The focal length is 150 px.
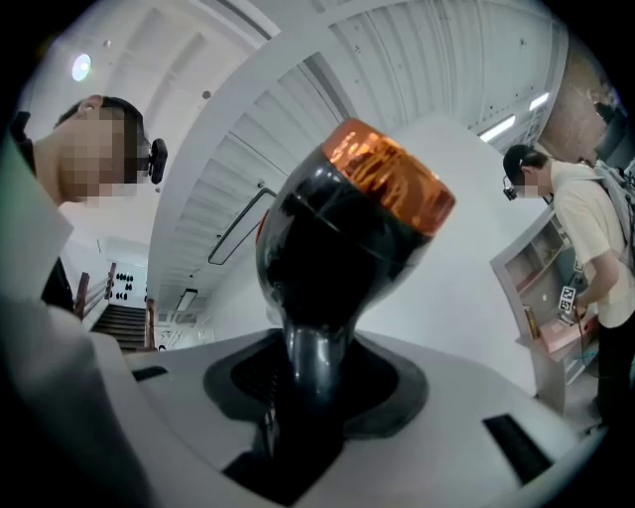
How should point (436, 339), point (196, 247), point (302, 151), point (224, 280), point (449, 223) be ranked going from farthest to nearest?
point (224, 280) > point (196, 247) > point (302, 151) > point (449, 223) > point (436, 339)

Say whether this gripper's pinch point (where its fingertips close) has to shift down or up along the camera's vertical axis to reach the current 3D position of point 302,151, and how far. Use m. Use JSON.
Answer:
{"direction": "up", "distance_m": 1.014}

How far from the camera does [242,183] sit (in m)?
1.289

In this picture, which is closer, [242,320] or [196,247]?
[196,247]

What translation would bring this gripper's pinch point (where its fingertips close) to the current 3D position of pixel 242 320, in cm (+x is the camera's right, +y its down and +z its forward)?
(-109.6, 93.9, 182.0)

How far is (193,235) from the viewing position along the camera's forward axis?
148.9 cm

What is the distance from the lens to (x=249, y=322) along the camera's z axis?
6.025 ft

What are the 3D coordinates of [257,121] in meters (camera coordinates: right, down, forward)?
(-0.478, -1.024, 0.898)

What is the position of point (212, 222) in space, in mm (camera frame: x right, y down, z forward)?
(-1210, -342, 1488)

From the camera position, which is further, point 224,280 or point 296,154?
point 224,280

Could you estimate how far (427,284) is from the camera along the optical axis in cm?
91.9

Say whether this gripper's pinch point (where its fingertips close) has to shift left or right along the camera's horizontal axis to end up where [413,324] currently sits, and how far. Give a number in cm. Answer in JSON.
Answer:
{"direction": "right", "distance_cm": 68.0}

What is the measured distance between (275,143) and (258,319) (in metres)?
1.963

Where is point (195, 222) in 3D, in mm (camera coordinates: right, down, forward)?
(-1368, -333, 1380)

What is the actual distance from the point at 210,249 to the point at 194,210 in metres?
0.673

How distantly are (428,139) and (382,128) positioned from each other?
1.603ft

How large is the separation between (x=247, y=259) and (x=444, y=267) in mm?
2351

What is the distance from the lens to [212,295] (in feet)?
8.664

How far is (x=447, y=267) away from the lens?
0.862m

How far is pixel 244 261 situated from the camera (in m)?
2.182

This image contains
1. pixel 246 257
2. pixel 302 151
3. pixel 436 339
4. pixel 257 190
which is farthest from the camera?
pixel 246 257

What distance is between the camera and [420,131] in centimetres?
114.4

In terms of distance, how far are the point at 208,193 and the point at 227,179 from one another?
24.9cm

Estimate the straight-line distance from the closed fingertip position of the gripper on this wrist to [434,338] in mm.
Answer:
1194

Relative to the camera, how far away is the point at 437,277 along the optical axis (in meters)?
0.891

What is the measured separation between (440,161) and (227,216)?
222.6cm

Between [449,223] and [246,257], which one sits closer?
[449,223]
